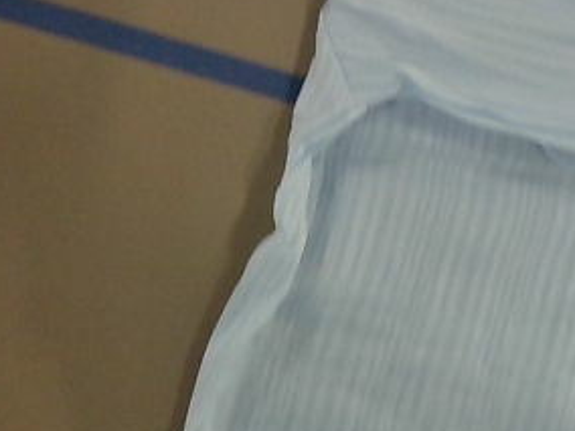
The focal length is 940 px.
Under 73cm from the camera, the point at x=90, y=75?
yes
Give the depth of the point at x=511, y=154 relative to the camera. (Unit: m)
Roughly 0.321m from the viewpoint.
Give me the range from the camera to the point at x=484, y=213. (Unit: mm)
Close to 317mm.
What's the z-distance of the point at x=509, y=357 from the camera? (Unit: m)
The point at x=509, y=357 sits about 0.311m away.
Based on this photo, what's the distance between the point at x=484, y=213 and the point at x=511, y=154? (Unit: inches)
roughly 0.9in
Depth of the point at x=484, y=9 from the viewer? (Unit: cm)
It's roughly 32.7cm from the lens.
